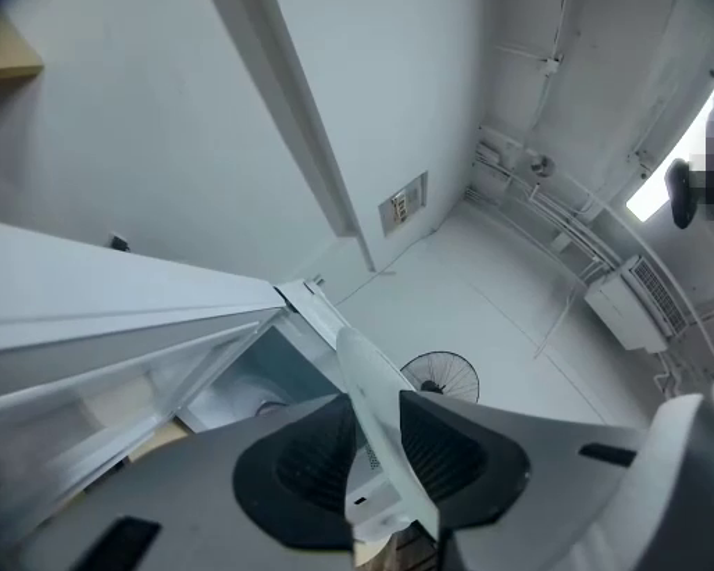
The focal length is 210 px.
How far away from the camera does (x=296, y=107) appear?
796 millimetres

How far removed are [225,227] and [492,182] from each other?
2.48 m

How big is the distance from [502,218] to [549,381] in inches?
72.66

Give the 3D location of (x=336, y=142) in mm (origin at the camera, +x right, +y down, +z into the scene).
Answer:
(-108, -709, 925)

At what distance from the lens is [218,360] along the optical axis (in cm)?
18.7

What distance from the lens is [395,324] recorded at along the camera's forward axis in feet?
6.49

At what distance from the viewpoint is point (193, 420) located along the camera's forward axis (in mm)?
212

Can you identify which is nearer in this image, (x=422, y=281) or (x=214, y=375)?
(x=214, y=375)

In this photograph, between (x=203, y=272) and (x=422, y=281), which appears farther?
(x=422, y=281)

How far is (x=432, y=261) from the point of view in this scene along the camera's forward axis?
216.0 cm

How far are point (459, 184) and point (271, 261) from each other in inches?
79.76

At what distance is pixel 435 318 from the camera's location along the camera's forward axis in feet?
6.32

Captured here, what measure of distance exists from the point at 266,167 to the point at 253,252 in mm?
525

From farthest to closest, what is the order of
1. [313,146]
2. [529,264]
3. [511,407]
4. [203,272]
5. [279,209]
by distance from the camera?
[529,264]
[511,407]
[279,209]
[313,146]
[203,272]

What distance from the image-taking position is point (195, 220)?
2.853ft

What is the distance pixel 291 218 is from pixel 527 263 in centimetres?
237.5

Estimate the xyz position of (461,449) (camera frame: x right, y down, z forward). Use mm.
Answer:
(37, 59, 58)

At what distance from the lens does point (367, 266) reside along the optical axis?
6.731 feet

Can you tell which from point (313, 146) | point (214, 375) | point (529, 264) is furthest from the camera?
point (529, 264)

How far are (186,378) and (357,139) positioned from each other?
1199 mm

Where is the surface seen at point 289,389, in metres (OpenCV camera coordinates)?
(-0.166, 0.252, 0.469)

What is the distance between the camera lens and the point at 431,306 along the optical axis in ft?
6.50

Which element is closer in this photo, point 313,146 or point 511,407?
point 313,146
